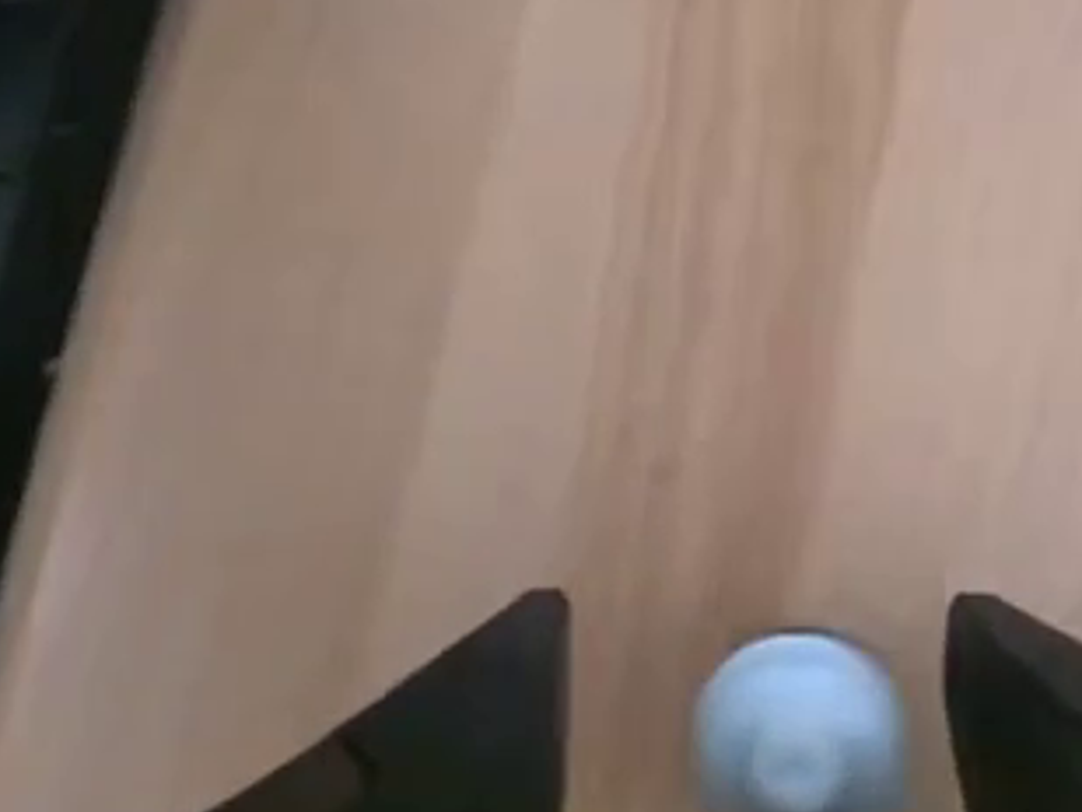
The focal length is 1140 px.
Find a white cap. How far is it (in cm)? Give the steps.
Position in the image: (796, 743)
Edge pixels: (695, 742), (901, 742)
Apparent size = 901 - 695 = 206 px
True size ~ 1.8 cm
Distance from the camera = focal length * true size / apparent size = 1140 * 1.8 / 206 = 10.0 cm
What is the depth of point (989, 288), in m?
0.12
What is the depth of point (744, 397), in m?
0.12
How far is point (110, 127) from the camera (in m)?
0.14
